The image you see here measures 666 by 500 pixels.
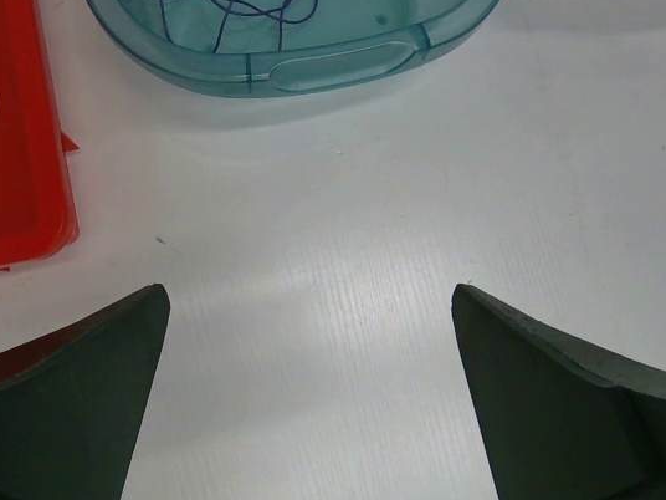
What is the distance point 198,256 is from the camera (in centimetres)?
31.7

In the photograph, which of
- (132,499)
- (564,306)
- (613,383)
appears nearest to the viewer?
(613,383)

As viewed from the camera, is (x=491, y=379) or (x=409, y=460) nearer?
(x=491, y=379)

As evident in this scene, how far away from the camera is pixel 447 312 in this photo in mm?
341

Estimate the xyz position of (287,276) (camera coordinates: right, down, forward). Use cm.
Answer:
(-3.0, 1.8, 32.5)

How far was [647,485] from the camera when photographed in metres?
0.07

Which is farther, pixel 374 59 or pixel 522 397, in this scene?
pixel 374 59

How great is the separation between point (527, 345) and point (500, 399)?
0.072 ft

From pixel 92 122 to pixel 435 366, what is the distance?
28.3 centimetres

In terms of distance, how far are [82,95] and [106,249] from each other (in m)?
0.11

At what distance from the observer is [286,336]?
12.64 inches

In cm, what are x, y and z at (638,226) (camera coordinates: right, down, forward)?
(23.0, -1.7, 37.4)

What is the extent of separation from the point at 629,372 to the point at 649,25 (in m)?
0.42

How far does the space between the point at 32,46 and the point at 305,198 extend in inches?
7.00

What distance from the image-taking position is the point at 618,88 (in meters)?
0.39

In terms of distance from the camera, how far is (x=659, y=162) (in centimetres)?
38.3

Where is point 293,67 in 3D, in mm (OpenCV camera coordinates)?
(-21, -97, 257)

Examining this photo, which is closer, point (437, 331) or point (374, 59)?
point (374, 59)

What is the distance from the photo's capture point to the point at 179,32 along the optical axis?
1.080ft

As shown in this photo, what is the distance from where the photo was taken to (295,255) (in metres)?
0.33

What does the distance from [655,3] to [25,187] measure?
494 millimetres

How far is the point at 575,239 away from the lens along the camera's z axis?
36.4 cm

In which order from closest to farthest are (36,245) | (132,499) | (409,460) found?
(36,245) < (132,499) < (409,460)
